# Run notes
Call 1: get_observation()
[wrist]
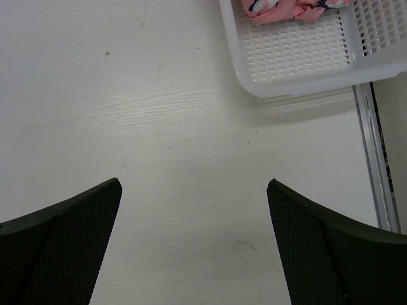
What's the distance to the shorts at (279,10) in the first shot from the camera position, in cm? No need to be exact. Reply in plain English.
Around 36 cm.
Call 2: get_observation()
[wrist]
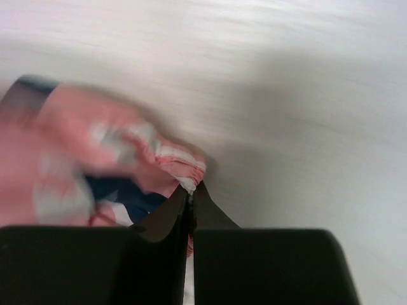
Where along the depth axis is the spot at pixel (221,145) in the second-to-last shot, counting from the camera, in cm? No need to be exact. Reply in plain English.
Close to 40 cm.
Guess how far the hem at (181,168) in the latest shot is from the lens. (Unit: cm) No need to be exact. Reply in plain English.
It's about 13 cm away.
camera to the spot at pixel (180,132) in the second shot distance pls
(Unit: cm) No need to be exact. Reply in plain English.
Close to 14 cm.
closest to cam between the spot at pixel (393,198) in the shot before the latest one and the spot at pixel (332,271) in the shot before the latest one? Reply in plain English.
The spot at pixel (332,271) in the shot before the latest one is closer.
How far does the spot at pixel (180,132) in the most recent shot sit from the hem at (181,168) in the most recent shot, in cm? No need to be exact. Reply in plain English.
Close to 2 cm.
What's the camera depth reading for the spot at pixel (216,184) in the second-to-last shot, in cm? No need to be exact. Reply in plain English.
Looks like 40 cm.
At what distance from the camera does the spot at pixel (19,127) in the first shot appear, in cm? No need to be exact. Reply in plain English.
The depth is 39 cm.
